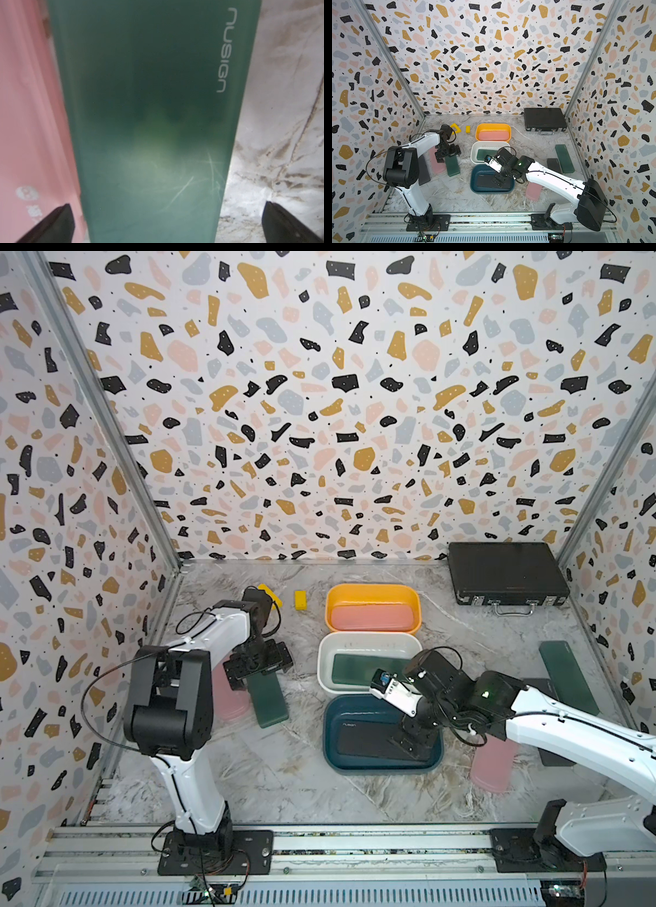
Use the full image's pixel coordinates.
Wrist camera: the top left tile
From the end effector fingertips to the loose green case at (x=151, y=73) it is 6.6 centimeters.
